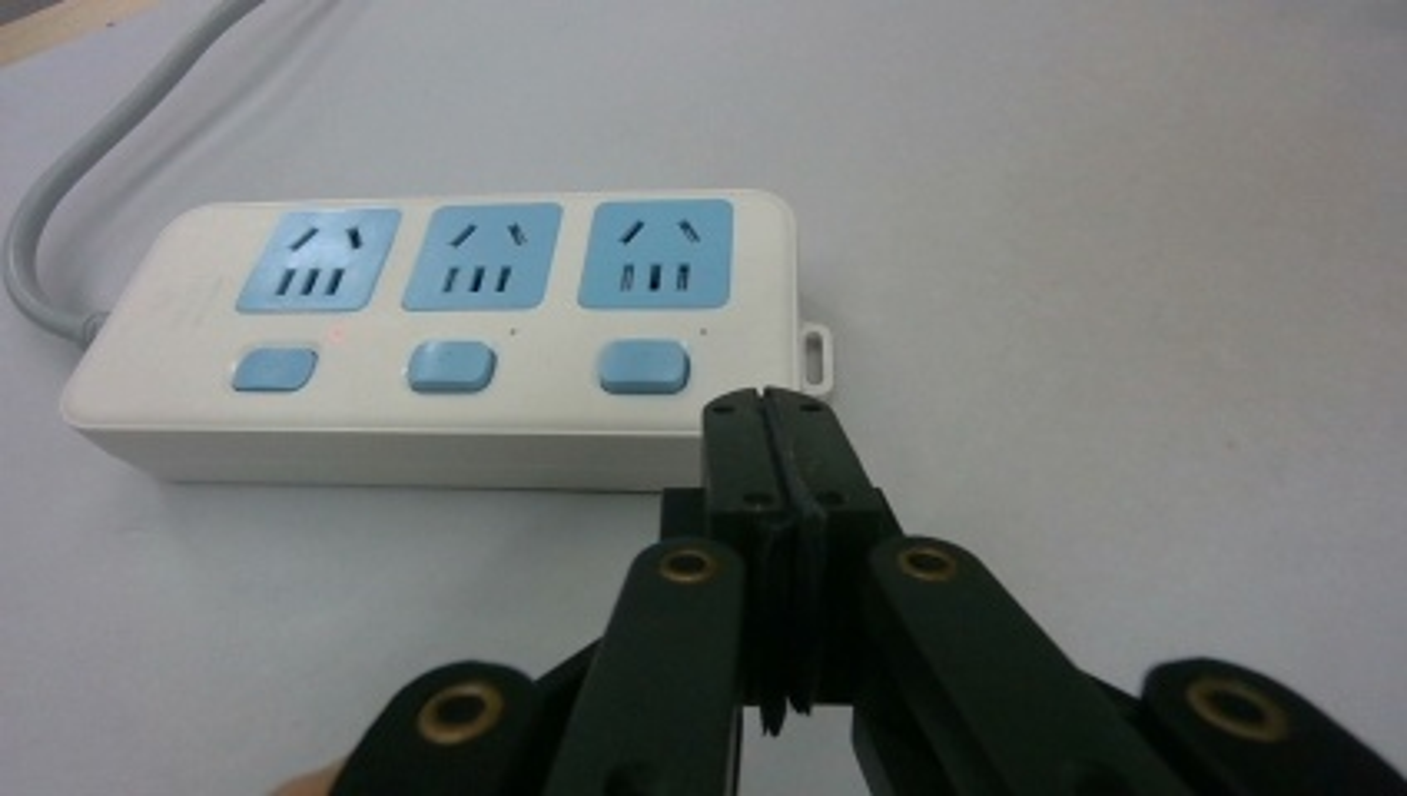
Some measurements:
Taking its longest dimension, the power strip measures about 6.9 in.
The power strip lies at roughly 6.3 in from the camera.
